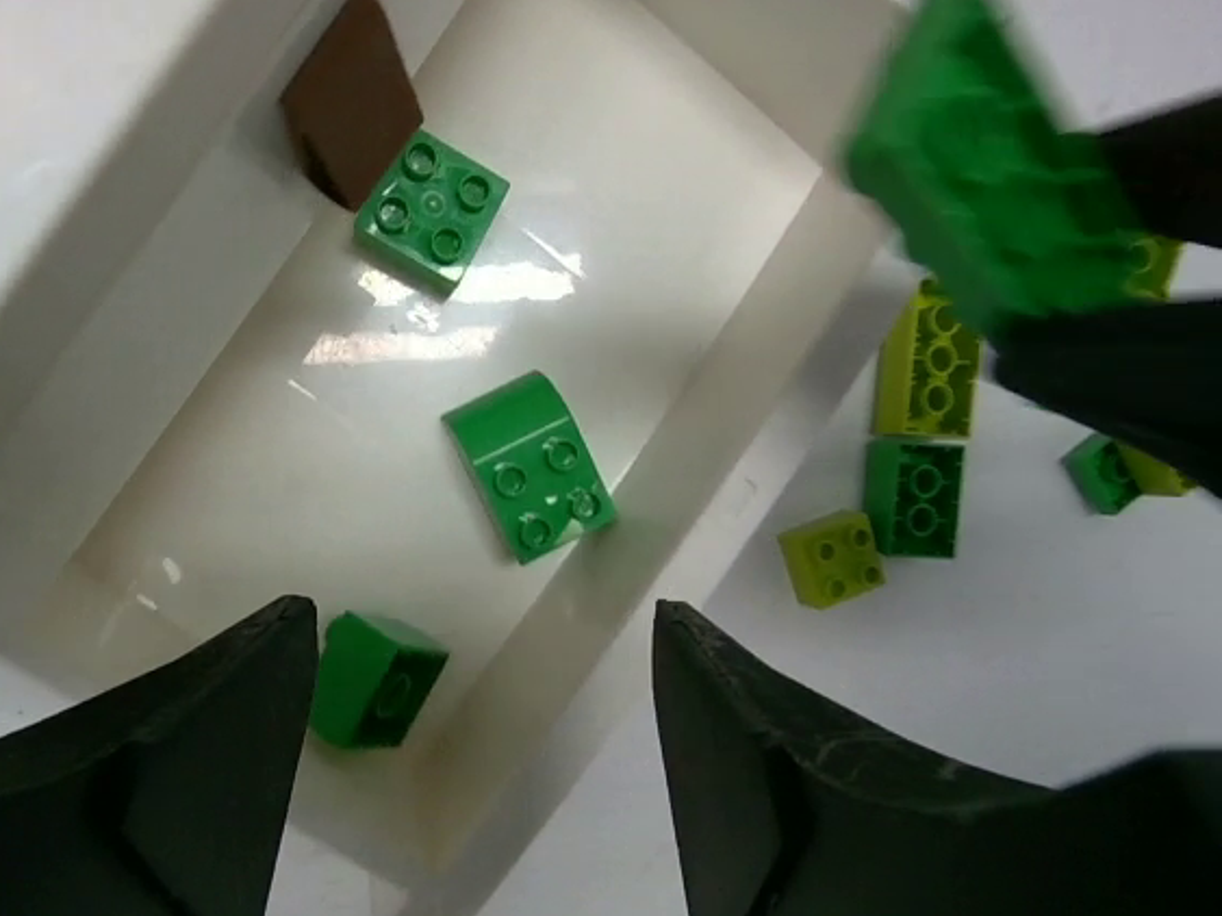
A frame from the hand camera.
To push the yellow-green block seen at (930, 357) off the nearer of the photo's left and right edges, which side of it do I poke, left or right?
left
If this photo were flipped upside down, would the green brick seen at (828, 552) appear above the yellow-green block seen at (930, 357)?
yes
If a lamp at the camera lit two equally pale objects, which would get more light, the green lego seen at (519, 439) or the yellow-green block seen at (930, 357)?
the green lego
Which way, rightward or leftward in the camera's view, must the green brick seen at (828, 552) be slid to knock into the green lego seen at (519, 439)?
leftward
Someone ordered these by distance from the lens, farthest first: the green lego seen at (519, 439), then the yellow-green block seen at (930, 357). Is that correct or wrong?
wrong
